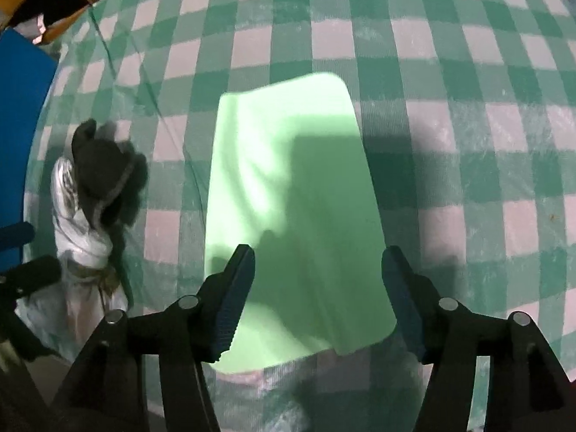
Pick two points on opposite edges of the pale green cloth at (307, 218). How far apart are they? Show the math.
Physical span ≈ 10.3 cm
Edges: (205, 233), (377, 209)
Span in pixels = √((377 - 205)² + (233 - 209)²) = 174 px
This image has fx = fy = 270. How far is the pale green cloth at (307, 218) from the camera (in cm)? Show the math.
Distance = focal length × physical span / span in pixels = 270 × 10.3 / 174 = 16.0 cm
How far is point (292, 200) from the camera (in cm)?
15.4
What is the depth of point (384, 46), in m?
0.17
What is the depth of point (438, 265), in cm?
13.9
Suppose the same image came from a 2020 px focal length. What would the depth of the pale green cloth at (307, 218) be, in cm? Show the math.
Distance = focal length × physical span / span in pixels = 2020 × 10.3 / 174 = 119.6 cm
